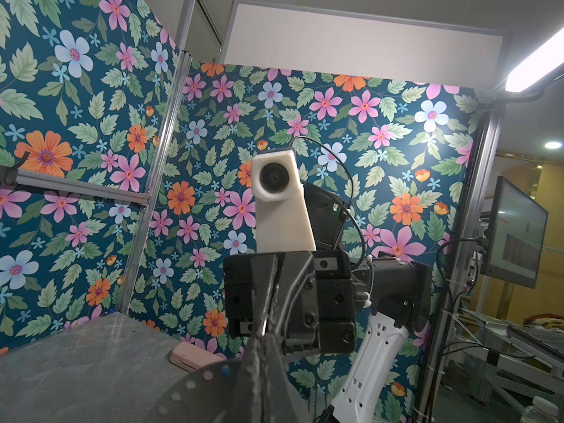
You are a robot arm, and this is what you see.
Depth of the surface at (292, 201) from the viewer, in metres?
0.185 m, roughly.
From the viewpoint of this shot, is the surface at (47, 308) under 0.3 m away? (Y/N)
N.
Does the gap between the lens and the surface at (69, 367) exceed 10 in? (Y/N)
Y.
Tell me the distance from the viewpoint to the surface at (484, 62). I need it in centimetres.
Looks like 85.1 cm.
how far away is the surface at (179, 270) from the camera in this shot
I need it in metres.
Somewhere near 0.843 m.
